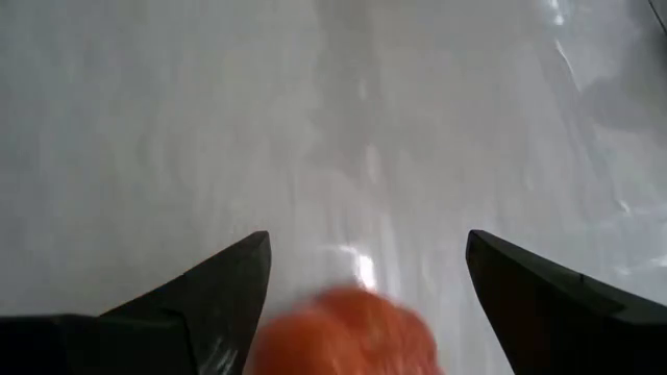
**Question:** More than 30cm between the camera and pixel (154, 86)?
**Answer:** no

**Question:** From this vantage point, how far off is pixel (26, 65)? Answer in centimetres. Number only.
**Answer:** 17.2

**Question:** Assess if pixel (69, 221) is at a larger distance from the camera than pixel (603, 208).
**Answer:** no

